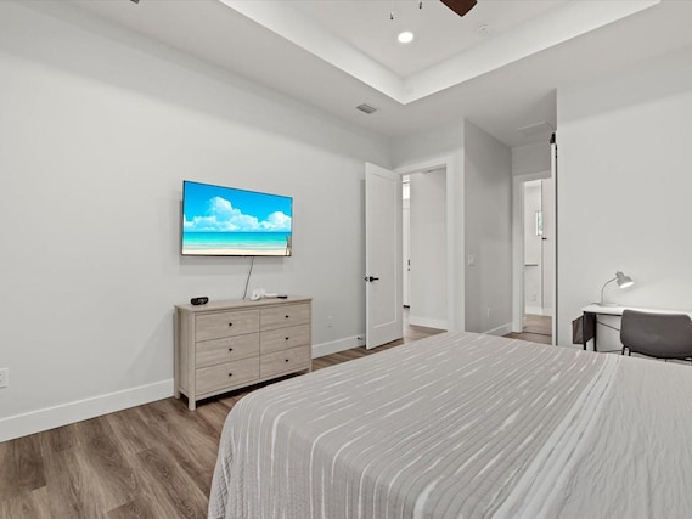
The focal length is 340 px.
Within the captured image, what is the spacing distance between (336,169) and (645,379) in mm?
3433

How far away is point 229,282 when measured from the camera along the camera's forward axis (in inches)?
126

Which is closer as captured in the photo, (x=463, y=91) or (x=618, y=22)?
(x=618, y=22)

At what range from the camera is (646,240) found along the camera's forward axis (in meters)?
2.94

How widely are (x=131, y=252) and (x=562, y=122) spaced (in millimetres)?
4078

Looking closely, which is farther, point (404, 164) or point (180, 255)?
point (404, 164)

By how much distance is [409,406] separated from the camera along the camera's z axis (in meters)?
1.11

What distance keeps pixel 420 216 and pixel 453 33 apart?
3.18m

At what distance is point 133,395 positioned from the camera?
264 centimetres

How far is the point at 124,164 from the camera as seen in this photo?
2.62 meters

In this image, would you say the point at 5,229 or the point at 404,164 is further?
the point at 404,164

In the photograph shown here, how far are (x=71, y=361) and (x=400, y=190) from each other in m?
3.93

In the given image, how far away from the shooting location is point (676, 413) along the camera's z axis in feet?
3.35

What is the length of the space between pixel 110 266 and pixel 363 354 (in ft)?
8.64

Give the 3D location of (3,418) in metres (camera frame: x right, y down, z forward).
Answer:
(-2.10, 0.98, 2.16)

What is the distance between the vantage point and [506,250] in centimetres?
514

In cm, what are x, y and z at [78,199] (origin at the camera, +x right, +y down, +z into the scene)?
(-186, -41, 244)

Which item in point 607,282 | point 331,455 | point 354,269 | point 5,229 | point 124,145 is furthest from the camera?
point 354,269

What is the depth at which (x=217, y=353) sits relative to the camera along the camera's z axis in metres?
2.68

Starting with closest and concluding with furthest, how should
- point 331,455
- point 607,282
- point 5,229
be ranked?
1. point 331,455
2. point 5,229
3. point 607,282

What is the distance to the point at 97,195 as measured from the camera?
2511mm

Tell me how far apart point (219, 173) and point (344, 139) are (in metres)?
1.72

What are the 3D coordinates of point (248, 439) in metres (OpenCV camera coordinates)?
(-0.31, 0.58, 1.12)
